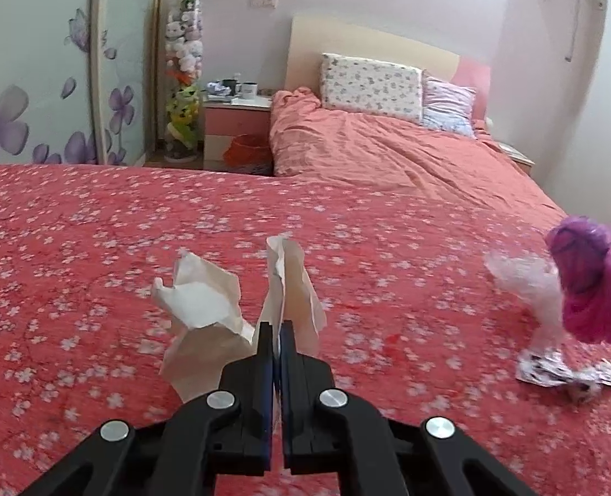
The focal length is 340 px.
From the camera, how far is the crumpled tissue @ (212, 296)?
0.140 m
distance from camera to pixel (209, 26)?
1.807 m
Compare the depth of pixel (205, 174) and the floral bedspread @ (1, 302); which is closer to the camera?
the floral bedspread @ (1, 302)
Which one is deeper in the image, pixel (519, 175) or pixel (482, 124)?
pixel (482, 124)
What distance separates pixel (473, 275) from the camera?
0.323 m
